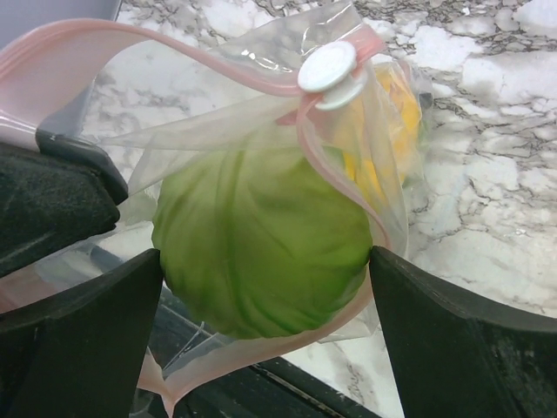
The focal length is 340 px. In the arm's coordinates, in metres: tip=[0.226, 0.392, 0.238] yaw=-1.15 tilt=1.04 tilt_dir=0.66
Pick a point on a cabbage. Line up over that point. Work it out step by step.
Cabbage: at (264, 247)
Spot straight below the gripper: (266, 256)
Offset right in the picture ≈ 0.010 m
Offset up in the picture ≈ 0.003 m
Picture right, in the arm's axes = (cos(yaw), sin(yaw)) = (cos(-1.15), sin(-1.15)) = (0.408, -0.913)
Picture up, in the arm's axes = (-sin(yaw), cos(yaw)) = (0.913, 0.408)
Move = offset right · picture right + offset up · picture up = 0.010 · (0.408, -0.913) + 0.003 · (0.913, 0.408) = (0.007, -0.008) m
Goal = tip + move = (0.226, 0.392) + (0.007, -0.008) = (0.233, 0.384) m
Distance to move = √(0.007² + (-0.008)²) = 0.011 m
Lined up already (within 0.02 m)? 0.011 < 0.02, so yes
